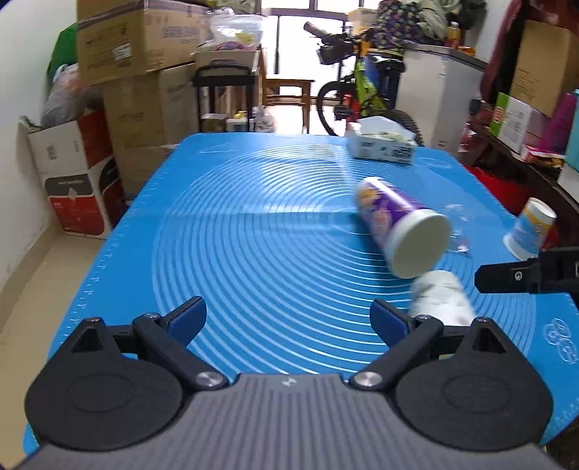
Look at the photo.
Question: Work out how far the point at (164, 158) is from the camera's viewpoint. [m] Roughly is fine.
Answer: 0.80

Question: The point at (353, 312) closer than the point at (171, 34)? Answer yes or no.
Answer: Yes.

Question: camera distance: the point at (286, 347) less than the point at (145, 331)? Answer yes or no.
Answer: No.

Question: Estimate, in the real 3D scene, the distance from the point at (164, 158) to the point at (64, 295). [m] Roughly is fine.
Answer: 0.65

